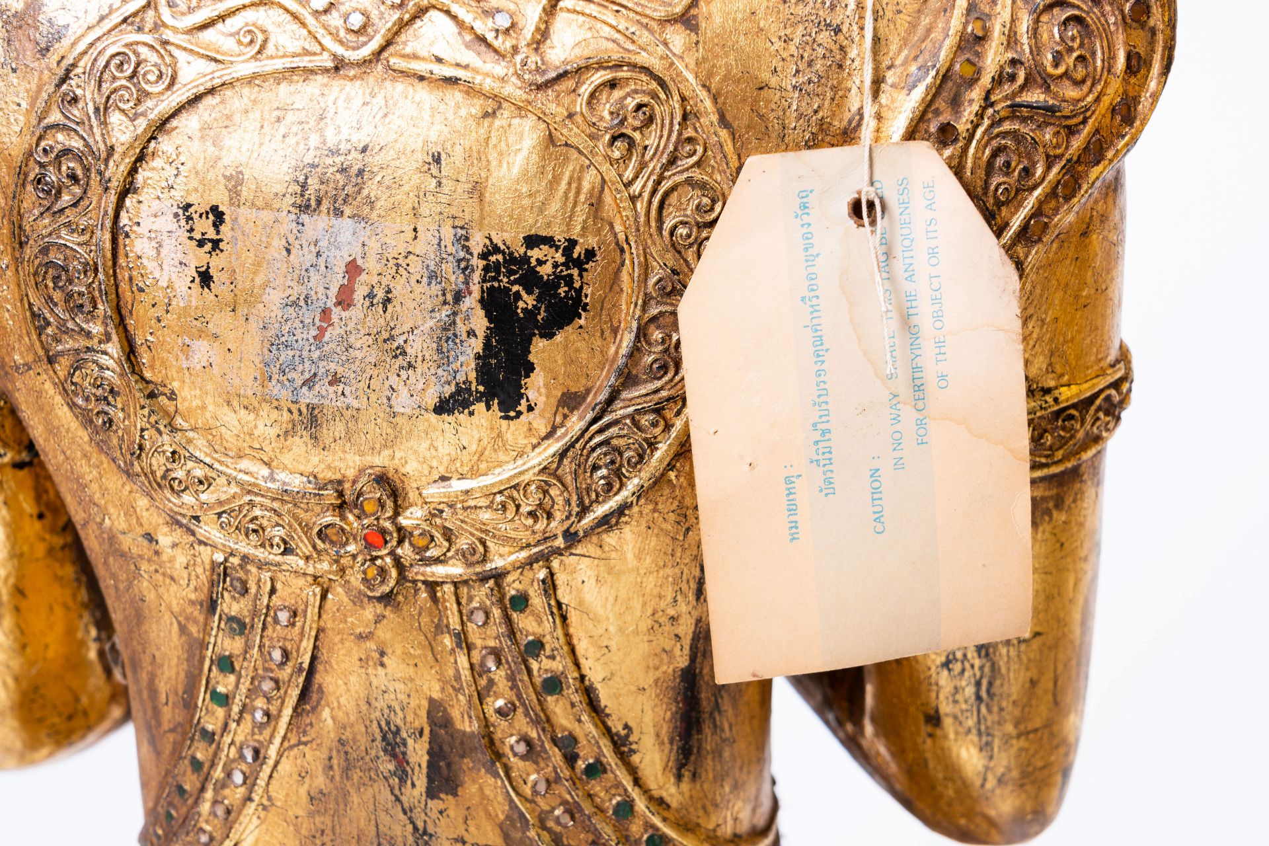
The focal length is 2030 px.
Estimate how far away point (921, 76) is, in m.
0.440
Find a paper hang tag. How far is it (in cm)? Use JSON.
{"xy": [854, 435], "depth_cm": 44.3}
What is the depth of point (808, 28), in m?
0.438
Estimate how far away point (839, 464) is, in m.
0.445
